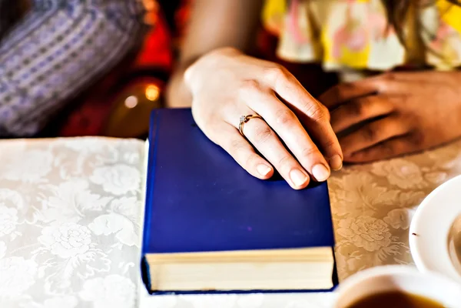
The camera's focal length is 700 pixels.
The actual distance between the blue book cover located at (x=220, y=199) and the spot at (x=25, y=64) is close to 29.0cm.
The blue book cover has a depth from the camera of 51.9cm.
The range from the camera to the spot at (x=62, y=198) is 57.5cm.
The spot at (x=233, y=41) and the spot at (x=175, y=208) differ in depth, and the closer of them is the spot at (x=175, y=208).
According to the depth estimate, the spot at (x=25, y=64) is 69.6cm from the camera.
